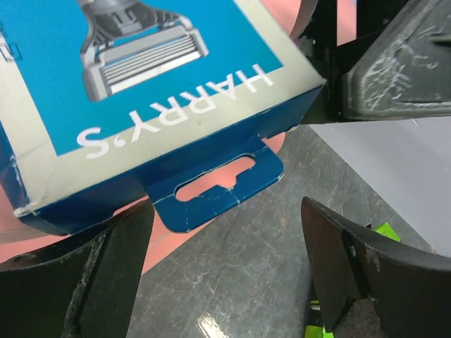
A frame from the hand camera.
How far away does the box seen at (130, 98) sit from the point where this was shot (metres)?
Around 0.096 m.
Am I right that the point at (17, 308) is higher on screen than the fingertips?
No.
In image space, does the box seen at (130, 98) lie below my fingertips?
No.
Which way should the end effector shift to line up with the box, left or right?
Left, no doubt.
